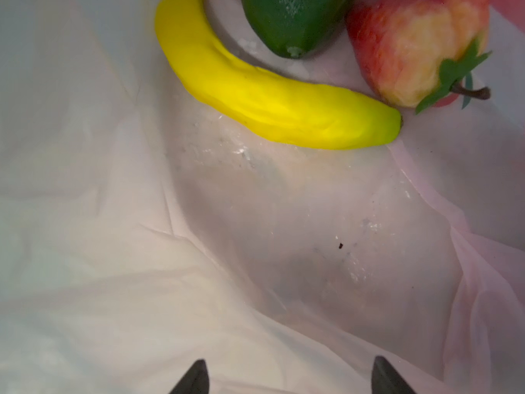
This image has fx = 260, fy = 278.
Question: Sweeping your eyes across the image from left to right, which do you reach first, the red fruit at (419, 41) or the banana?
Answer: the banana

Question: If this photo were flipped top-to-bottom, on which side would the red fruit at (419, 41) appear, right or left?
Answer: right

